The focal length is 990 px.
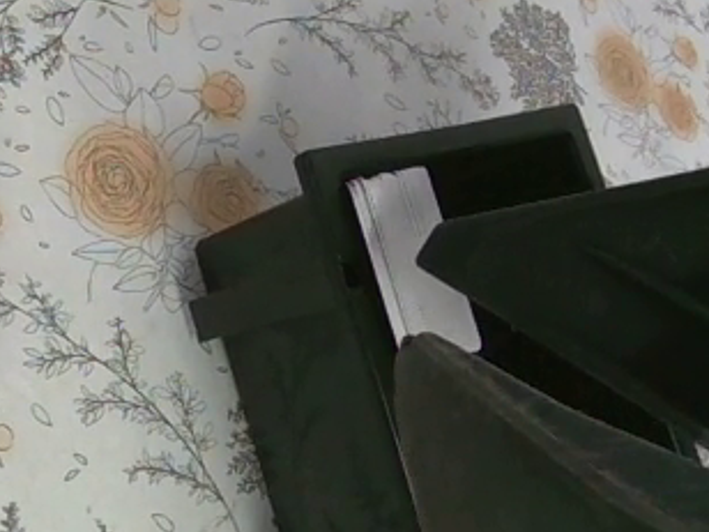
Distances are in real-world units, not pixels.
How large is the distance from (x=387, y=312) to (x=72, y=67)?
134mm

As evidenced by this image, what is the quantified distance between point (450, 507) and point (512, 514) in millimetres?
20

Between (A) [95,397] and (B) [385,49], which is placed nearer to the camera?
(A) [95,397]

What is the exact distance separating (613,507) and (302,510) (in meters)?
0.226

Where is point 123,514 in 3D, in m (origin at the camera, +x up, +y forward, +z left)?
(-0.075, 0.293, 0.070)

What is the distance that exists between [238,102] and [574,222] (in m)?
0.151

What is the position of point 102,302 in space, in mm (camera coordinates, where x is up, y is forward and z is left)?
(-12, 303, 79)

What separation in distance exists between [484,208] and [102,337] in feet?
0.430

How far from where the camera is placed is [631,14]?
52.9 centimetres

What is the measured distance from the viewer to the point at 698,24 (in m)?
0.566

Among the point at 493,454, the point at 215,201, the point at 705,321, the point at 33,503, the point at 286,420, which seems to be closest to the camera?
the point at 493,454

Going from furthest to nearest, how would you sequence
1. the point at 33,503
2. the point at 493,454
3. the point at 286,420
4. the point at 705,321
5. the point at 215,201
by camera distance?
the point at 215,201 > the point at 286,420 > the point at 33,503 > the point at 705,321 > the point at 493,454

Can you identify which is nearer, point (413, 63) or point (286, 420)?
point (286, 420)

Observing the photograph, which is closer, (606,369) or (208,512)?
(606,369)

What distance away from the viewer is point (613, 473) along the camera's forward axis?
0.323 feet

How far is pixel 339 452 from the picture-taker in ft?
0.938

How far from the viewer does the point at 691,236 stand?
0.238 m

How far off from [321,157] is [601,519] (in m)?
0.184

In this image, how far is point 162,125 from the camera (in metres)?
0.332

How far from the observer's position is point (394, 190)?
279 millimetres

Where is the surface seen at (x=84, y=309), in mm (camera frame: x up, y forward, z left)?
(-14, 298, 84)

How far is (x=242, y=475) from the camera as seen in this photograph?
324 mm

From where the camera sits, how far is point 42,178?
29.8 cm
